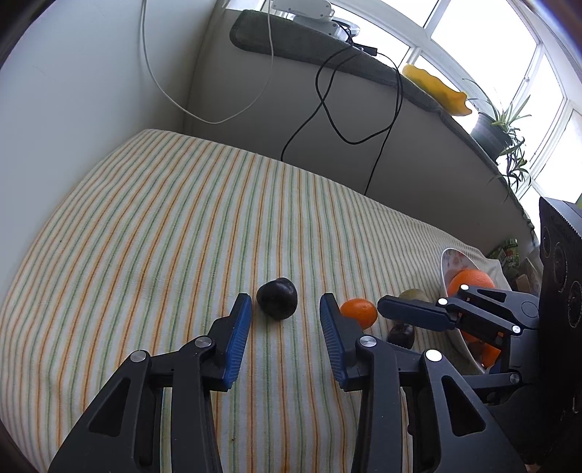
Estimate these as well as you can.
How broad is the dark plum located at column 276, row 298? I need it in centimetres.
2.4 centimetres.
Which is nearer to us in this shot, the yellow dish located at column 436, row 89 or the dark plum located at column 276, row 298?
The dark plum.
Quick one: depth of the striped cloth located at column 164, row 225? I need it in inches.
5.7 inches.
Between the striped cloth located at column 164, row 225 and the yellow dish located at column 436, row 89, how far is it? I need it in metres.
0.542 metres.
